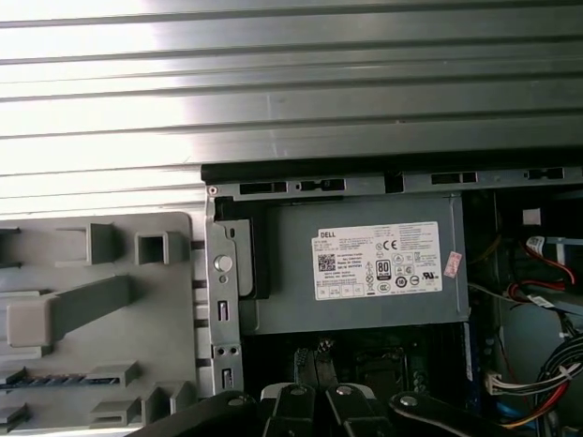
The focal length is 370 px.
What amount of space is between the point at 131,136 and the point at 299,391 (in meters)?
0.346

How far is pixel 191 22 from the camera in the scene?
38.5 cm

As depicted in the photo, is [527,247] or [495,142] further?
[495,142]

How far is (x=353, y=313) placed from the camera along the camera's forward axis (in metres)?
0.222

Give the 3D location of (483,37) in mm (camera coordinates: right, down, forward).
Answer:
(203, -191, 390)

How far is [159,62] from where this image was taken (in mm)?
383

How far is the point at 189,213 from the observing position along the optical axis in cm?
37.8

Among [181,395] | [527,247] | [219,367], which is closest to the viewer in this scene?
[219,367]

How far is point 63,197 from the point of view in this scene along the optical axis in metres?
0.375

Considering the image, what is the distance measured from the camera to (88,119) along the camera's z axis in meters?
0.379

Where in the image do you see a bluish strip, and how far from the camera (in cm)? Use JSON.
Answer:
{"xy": [48, 378], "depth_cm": 35.5}

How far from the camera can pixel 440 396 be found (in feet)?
1.181

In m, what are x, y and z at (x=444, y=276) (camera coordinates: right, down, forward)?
(0.093, 0.035, 0.224)

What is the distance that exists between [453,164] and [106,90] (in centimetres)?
34.5

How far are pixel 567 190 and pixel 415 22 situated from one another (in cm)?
22.8

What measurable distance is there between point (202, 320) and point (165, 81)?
248 mm

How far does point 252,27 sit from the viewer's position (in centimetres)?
38.6

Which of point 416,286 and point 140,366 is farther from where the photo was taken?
point 140,366
